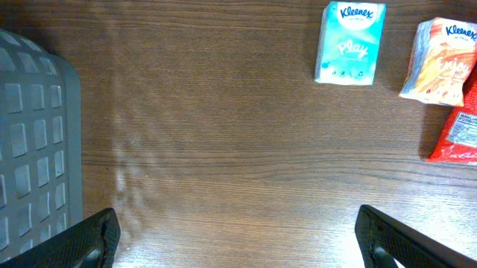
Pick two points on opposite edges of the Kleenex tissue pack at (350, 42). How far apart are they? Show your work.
Actual span: about 5.6 cm
Edge pixels: (320, 38), (379, 47)
Span in pixels = sqrt((379 - 320)^2 + (47 - 38)^2) = 60 px
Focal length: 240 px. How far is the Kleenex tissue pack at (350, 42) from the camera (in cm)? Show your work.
Distance from the camera = focal length * actual span / span in pixels = 240 * 5.6 / 60 = 22.4 cm
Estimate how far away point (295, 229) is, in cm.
30.0
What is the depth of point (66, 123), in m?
0.277
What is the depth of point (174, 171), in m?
0.299
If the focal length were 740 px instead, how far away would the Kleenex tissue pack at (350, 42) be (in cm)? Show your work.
Distance from the camera = focal length * actual span / span in pixels = 740 * 5.6 / 60 = 69.1 cm
